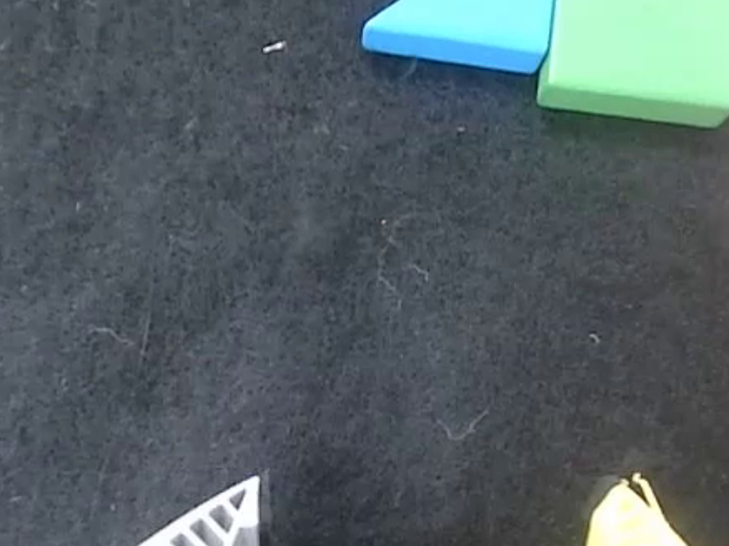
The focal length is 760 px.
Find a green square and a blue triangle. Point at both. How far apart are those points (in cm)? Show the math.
Green square: pixel (639, 54), depth ≈ 13.7 cm
Blue triangle: pixel (491, 29), depth ≈ 13.8 cm
Difference across the image ≈ 2.7 cm
Depth difference = 13.8 - 13.7 = 0.1 cm
Straight-line distance = √(difference across the image² + depth difference²) = √(2.7² + 0.1²) = 2.7 cm
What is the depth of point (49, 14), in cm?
14.7
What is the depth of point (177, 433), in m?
0.138
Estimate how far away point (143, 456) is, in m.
0.137
